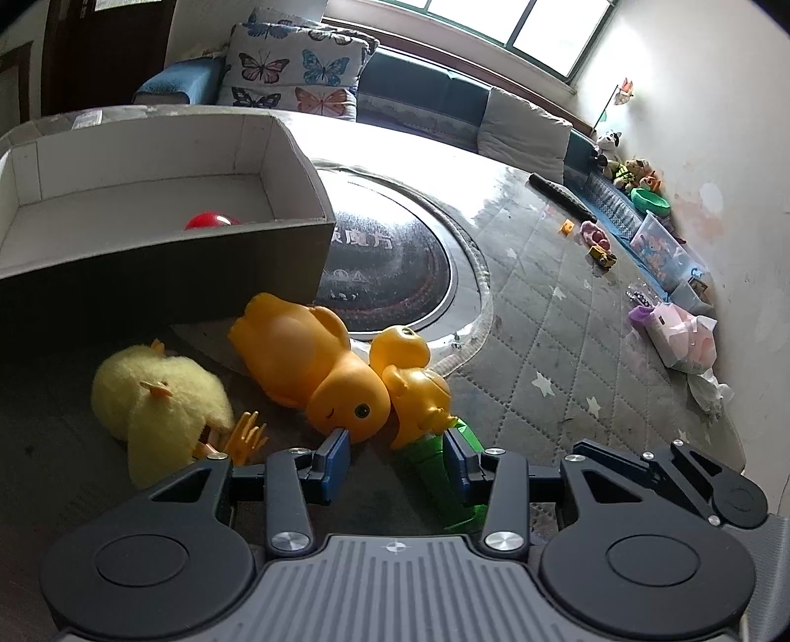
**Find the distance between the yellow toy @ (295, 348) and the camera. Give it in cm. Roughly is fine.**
In camera coordinates, the yellow toy @ (295, 348) has a depth of 18 cm.

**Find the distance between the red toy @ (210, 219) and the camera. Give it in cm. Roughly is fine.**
In camera coordinates, the red toy @ (210, 219) has a depth of 21 cm.

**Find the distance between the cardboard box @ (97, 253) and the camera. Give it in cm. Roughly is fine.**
In camera coordinates, the cardboard box @ (97, 253) has a depth of 13 cm.

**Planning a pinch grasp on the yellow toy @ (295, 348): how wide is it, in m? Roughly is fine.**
A gripper closing on the yellow toy @ (295, 348) needs an opening of about 0.05 m.

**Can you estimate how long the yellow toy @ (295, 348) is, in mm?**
Based on the photo, the length of the yellow toy @ (295, 348) is estimated at 90 mm.

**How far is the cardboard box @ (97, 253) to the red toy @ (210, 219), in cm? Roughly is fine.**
Between the cardboard box @ (97, 253) and the red toy @ (210, 219), the distance is 10 cm.

